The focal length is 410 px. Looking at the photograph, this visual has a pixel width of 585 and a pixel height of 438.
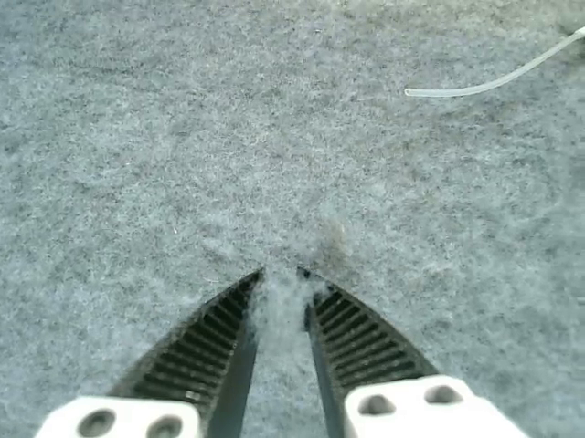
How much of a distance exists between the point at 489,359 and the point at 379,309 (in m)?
0.042

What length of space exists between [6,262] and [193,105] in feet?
0.338

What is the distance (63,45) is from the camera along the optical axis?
0.684ft

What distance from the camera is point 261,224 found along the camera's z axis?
6.74 inches

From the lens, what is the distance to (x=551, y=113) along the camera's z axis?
7.27 inches

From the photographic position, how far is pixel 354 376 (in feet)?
0.295

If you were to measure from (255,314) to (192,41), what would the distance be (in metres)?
0.151

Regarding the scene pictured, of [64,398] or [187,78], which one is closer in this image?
[64,398]

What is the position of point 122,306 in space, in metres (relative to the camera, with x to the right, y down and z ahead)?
(-0.066, 0.034, 0.161)

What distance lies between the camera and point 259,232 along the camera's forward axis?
0.170 m

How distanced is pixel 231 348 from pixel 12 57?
201mm

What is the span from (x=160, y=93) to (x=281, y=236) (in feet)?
0.304

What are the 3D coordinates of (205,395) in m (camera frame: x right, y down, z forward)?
(-0.018, 0.036, 0.083)

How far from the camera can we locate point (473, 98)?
0.620 feet

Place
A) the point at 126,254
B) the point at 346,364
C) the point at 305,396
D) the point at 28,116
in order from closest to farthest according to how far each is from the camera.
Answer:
the point at 346,364
the point at 305,396
the point at 126,254
the point at 28,116

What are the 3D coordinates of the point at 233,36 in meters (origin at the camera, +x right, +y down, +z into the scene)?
(-0.030, -0.091, 0.206)

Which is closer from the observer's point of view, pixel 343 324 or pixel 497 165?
pixel 343 324

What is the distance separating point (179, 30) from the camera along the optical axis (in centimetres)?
20.9

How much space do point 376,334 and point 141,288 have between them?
0.101m

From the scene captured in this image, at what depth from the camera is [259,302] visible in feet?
0.400

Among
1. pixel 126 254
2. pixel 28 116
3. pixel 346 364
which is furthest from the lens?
pixel 28 116

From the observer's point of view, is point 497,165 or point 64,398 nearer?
point 64,398

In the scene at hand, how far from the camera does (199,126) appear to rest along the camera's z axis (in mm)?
189
